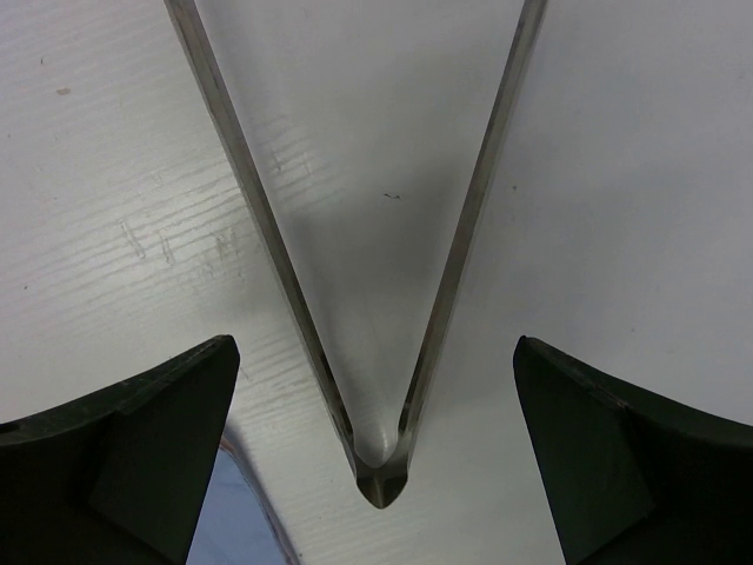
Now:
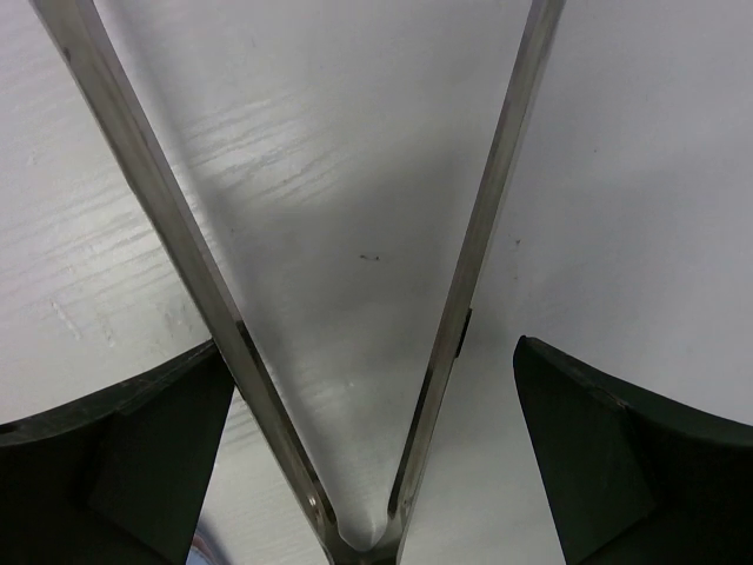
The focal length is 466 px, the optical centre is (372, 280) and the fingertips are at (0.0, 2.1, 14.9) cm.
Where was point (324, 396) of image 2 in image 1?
[352, 326]
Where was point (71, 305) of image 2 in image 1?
[138, 228]
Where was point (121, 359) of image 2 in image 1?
[176, 279]
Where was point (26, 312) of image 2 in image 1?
[99, 233]
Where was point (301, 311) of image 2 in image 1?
[335, 257]
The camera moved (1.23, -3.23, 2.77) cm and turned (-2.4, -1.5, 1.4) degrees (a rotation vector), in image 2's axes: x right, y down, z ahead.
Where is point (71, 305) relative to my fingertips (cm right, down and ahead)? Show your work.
Match in image 1: (138, 228)
Lens distortion: small
Without the rotation = (138, 228) rotated by (2.4, 1.5, -1.4) degrees = (150, 214)
Parallax in y = 214 − 305 = -91 px
Pixels from centre = 214 − 280 = -66 px
Depth = (focal length × move down − pixels from centre × move ahead) ÷ parallax = (466 × (-3.23) − (-66) × 2.77) ÷ (-91) = (-1505.18 − (-182.82)) ÷ (-91) = -1322.36 ÷ (-91) = 14.5 cm
Right of the camera ≈ -9.5 cm
Down from the camera ≈ 0.8 cm
From the fingertips = (right, down, depth) − fingertips = (-9.5, 0.8, 14.5) − (0.0, 2.1, 14.9) = (-9.5, -1.3, -0.4) cm
Between the fingers? no
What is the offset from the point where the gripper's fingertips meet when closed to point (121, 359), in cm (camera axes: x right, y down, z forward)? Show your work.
Match in image 1: (176, 279)
Lens distortion: small
Without the rotation = (176, 279) rotated by (2.4, 1.5, -1.4) degrees = (190, 264)
Parallax in y = 264 − 359 = -95 px
Pixels from centre = 264 − 280 = -16 px
Depth = (focal length × move down − pixels from centre × move ahead) ÷ parallax = (466 × (-3.23) − (-16) × 2.77) ÷ (-95) = (-1505.18 − (-44.32)) ÷ (-95) = -1460.86 ÷ (-95) = 15.4 cm
Right of the camera = (x − centre x) × depth ÷ focal length = (121 − 372) × 15.4 ÷ 466 = -8.3 cm
Down from the camera = (y − centre y) × depth ÷ focal length = (359 − 280) × 15.4 ÷ 466 = 2.6 cm
From the fingertips = (right, down, depth) − fingertips = (-8.3, 2.6, 15.4) − (0.0, 2.1, 14.9) = (-8.3, 0.5, 0.5) cm
Between the fingers? no
